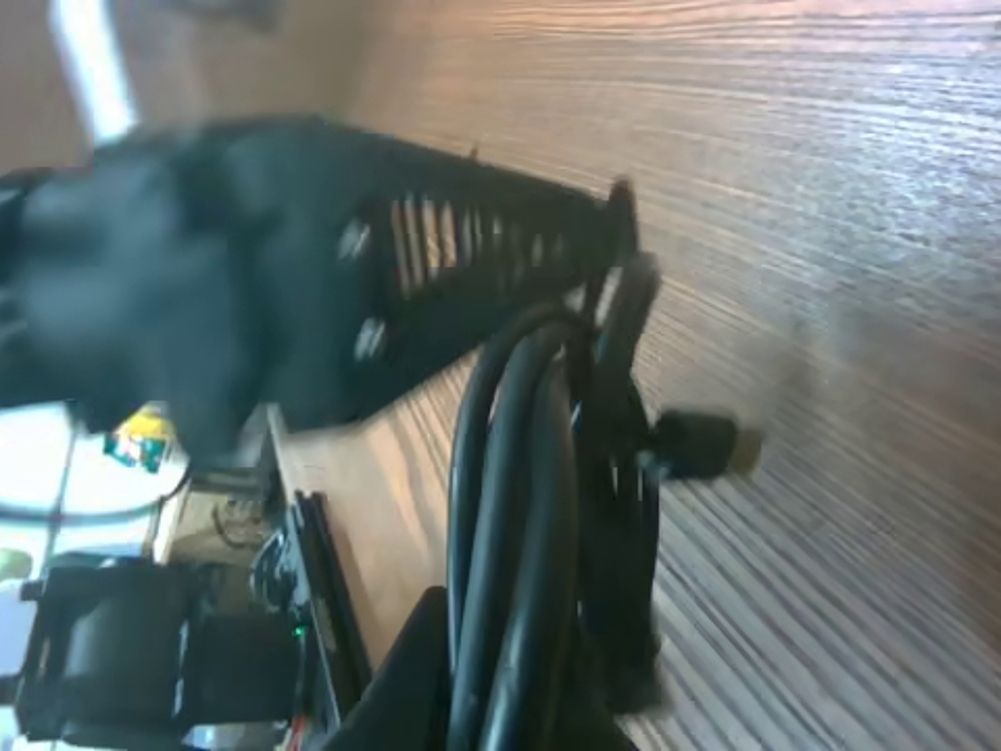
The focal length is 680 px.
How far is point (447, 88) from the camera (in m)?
0.47
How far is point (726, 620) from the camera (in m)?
0.19
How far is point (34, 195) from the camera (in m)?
0.14
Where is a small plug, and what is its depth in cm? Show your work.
Pixel: (703, 443)
Edges: (699, 477), (706, 413)
Size in the image = sqrt((706 - 699)^2 + (477 - 413)^2) = 64 px
Real size: about 1.3 cm
Depth = focal length * real size / size in the image = 680 * 1.3 / 64 = 13.8 cm
